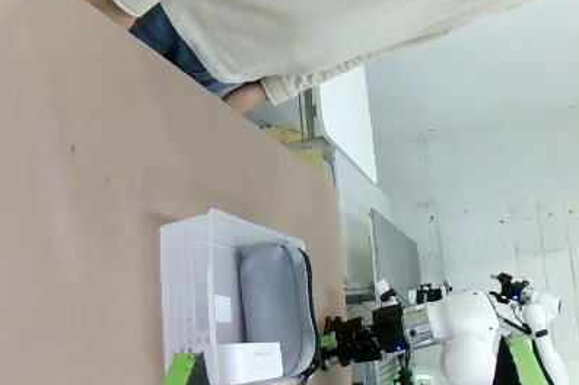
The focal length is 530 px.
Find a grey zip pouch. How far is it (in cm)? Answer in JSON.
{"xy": [274, 269], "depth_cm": 74.5}
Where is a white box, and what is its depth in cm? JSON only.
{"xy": [200, 270], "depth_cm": 55.4}
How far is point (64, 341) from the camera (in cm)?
42.5
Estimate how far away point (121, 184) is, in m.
0.541
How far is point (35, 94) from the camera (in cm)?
43.4
